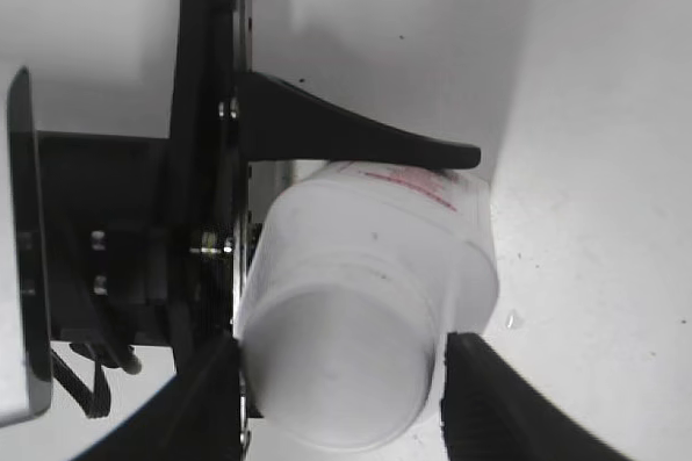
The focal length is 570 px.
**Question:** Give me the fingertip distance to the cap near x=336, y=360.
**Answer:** 1.6 cm

